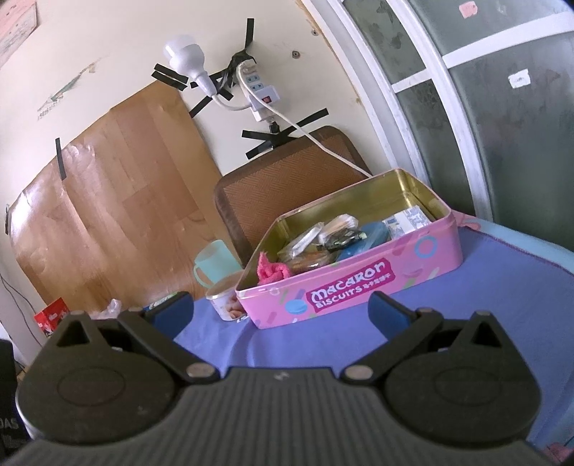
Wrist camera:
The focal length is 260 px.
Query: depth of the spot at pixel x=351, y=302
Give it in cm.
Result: 30.1 cm
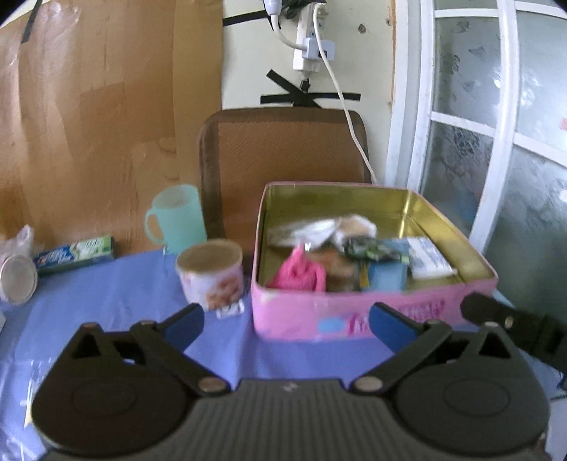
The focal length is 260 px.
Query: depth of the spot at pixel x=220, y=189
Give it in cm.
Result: 45.5 cm
